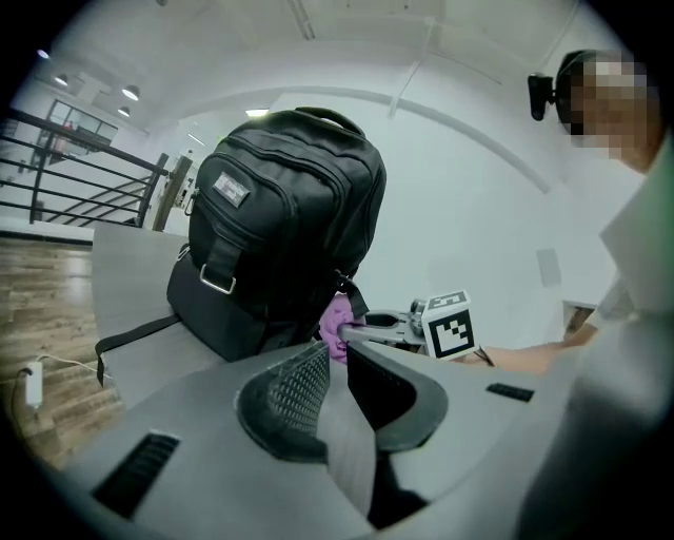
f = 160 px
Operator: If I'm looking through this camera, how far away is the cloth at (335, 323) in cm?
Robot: That's 24.8 centimeters.
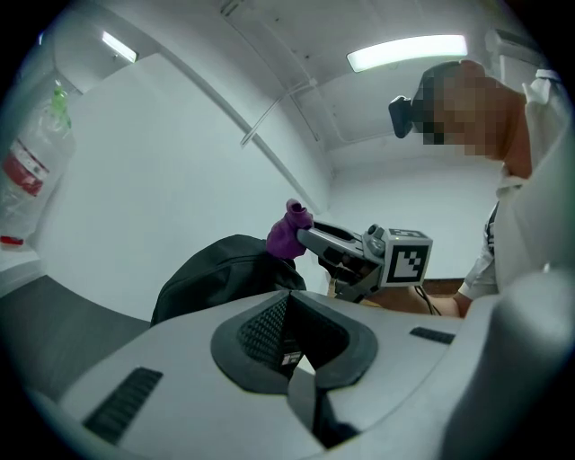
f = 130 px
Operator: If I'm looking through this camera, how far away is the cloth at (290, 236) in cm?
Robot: That's 20.7 centimeters.
